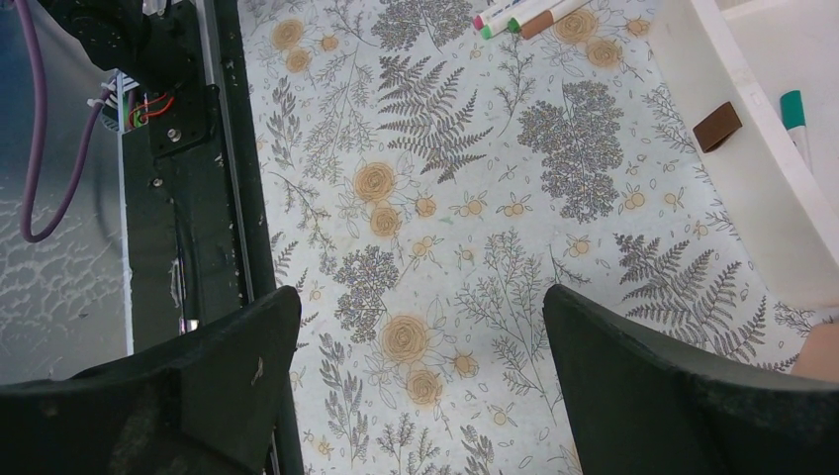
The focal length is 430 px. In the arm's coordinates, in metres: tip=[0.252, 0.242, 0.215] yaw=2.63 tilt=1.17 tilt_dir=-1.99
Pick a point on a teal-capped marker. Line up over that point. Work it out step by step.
Teal-capped marker: at (793, 119)
Going straight down, the gripper lands at: (481, 335)
Error right in the image ~ 0.243 m
Error up in the image ~ 0.151 m
Image right, in the arm's axes = (cos(yaw), sin(yaw)) = (cos(2.63), sin(2.63)) = (-0.872, 0.490)
Image up, in the arm's axes = (-sin(yaw), cos(yaw)) = (-0.490, -0.872)
Move = error right * image right + error up * image up = 0.243 * (-0.872, 0.490) + 0.151 * (-0.490, -0.872) = (-0.286, -0.013) m
Goal = tip + move = (0.252, 0.242) + (-0.286, -0.013) = (-0.034, 0.229) m
Length of the move = sqrt((-0.286)**2 + (-0.013)**2) = 0.286 m
Lined up before moving (within 0.02 m)? 0.286 >= 0.02, so no
